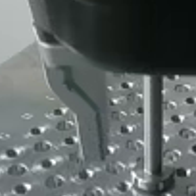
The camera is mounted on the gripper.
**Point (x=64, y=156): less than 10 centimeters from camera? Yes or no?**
no

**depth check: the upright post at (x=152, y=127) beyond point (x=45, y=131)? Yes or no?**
no

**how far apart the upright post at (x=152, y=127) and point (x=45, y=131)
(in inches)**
about 3.0 inches

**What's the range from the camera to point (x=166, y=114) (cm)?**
about 30.7 centimeters

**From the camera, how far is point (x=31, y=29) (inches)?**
about 63.1 inches

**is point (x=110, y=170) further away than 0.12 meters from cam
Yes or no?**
yes

